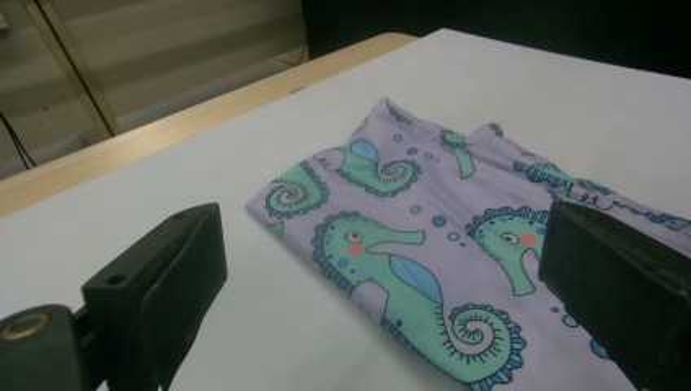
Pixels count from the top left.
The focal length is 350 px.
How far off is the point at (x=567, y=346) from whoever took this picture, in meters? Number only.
0.138
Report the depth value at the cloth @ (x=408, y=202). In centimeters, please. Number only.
22.1
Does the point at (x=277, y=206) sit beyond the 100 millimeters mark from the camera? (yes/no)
yes
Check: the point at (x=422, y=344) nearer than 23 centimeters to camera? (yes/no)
yes
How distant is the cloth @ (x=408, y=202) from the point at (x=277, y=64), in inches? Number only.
72.1
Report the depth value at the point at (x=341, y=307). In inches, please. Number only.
7.2
